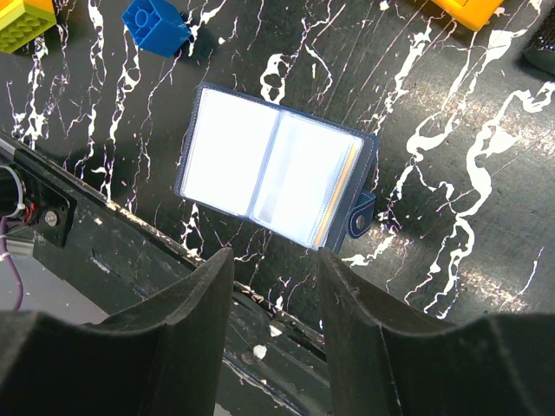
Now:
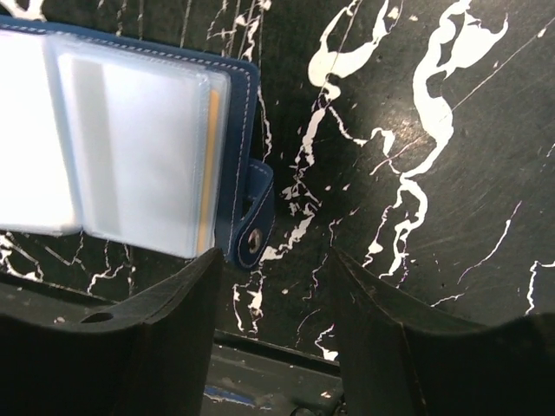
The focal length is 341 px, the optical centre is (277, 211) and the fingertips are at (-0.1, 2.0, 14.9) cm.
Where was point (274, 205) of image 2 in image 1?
[371, 222]
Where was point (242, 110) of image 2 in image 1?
[365, 160]
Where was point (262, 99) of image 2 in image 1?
[378, 156]
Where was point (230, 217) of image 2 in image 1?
[341, 225]
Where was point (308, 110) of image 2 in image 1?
[403, 165]
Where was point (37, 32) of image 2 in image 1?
[276, 109]
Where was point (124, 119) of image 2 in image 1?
[300, 155]
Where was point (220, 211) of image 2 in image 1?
[335, 221]
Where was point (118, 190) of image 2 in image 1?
[279, 196]
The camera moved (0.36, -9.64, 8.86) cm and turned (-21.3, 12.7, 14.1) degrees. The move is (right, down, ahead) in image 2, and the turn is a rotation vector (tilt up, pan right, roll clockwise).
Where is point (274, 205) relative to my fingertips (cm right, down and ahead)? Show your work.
Same point in image 1: (371, 222)
Lens distortion: small
Corrected for the turn = (371, 222) rotated by (21.3, -12.7, -14.1) degrees = (280, 78)
Shift in y = 78 - 205 = -127 px
Pixels from centre = 78 - 211 = -133 px
Depth = (focal length × move down - pixels from centre × move ahead) / shift = (341 × (-9.64) - (-133) × 8.86) / (-127) = (-3287.24 - (-1178.38)) / (-127) = -2108.86 / (-127) = 16.6 cm
Right of the camera = (x - centre x) × depth / focal length = (274 - 277) × 16.6 / 341 = -0.1 cm
Down from the camera = (y - centre y) × depth / focal length = (205 - 211) × 16.6 / 341 = -0.3 cm
Offset = (right, down, depth) - fingertips = (-0.1, -0.3, 16.6) - (-0.1, 2.0, 14.9) = (0.0, -2.3, 1.7) cm
Would closing now pinch that exact spot? no
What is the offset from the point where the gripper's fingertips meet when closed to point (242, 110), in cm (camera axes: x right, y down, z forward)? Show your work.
Same point in image 1: (365, 160)
Lens distortion: small
Corrected for the turn = (365, 160) rotated by (21.3, -12.7, -14.1) degrees = (261, 7)
Shift in y = 7 - 110 = -103 px
Pixels from centre = 7 - 211 = -204 px
Depth = (focal length × move down - pixels from centre × move ahead) / shift = (341 × (-9.64) - (-204) × 8.86) / (-103) = (-3287.24 - (-1807.44)) / (-103) = -1479.8 / (-103) = 14.4 cm
Right of the camera = (x - centre x) × depth / focal length = (242 - 277) × 14.4 / 341 = -1.5 cm
Down from the camera = (y - centre y) × depth / focal length = (110 - 211) × 14.4 / 341 = -4.3 cm
Offset = (right, down, depth) - fingertips = (-1.5, -4.3, 14.4) - (-0.1, 2.0, 14.9) = (-1.4, -6.3, -0.5) cm
Would closing now pinch that exact spot? no
